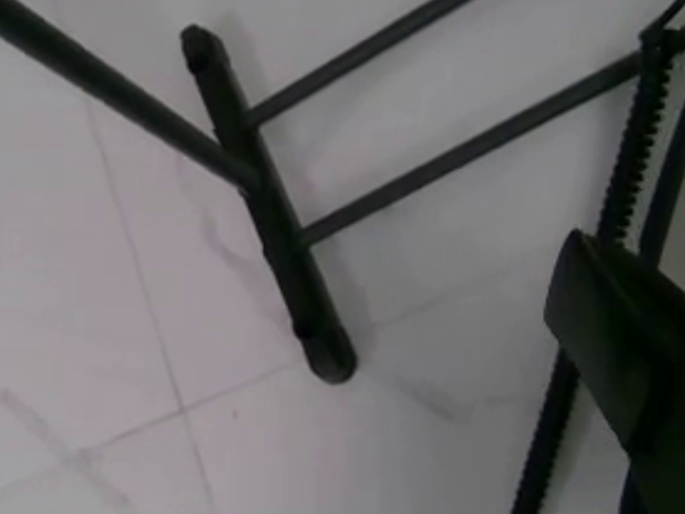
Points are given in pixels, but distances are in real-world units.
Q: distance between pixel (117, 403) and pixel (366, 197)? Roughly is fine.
34 centimeters
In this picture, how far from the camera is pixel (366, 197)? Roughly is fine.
79 centimeters
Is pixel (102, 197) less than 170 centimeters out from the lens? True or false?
true
